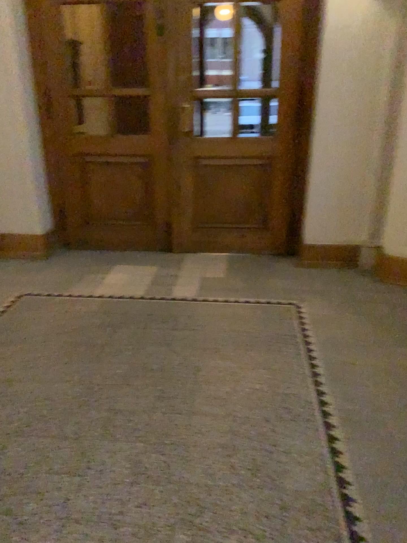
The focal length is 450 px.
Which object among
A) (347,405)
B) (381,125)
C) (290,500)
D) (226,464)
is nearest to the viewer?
(290,500)

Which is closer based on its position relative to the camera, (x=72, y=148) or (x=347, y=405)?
(x=347, y=405)

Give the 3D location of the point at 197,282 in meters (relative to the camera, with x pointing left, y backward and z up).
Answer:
(0.04, -3.63, -0.13)

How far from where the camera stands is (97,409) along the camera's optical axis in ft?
7.19

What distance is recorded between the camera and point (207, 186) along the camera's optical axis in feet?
13.4

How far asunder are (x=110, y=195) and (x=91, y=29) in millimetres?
1380

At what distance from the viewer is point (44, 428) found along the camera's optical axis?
2074 millimetres

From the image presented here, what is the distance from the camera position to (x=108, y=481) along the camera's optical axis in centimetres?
180

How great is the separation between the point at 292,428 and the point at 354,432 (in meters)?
0.28

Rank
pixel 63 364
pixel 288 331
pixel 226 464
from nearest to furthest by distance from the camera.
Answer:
1. pixel 226 464
2. pixel 63 364
3. pixel 288 331

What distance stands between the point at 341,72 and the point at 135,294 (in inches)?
91.3

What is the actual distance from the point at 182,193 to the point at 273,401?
235cm

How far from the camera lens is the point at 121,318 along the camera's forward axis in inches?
121

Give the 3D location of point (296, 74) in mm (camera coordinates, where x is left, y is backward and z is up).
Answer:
(-773, -3688, 1570)

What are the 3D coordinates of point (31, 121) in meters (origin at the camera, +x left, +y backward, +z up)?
(1.50, -3.94, 1.27)

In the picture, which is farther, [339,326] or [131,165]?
[131,165]

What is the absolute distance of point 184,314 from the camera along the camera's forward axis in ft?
10.3

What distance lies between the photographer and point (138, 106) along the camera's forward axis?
390 cm

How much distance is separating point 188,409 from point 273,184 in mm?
2378

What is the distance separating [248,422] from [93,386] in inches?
32.8

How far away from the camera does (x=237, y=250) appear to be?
425 cm

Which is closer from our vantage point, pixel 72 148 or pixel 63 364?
pixel 63 364

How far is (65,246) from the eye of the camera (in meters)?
4.34
